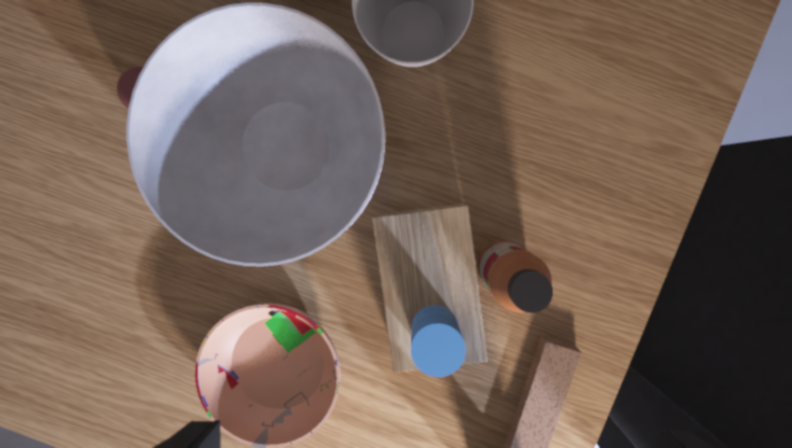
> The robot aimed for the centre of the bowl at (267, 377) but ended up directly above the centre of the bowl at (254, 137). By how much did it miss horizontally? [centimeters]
20.8
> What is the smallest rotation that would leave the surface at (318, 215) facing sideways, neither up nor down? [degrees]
44
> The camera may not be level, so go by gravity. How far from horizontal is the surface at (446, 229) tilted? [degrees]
0
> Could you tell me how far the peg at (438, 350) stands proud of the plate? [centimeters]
5.8
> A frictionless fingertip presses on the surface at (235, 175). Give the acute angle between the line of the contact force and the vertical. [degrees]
36
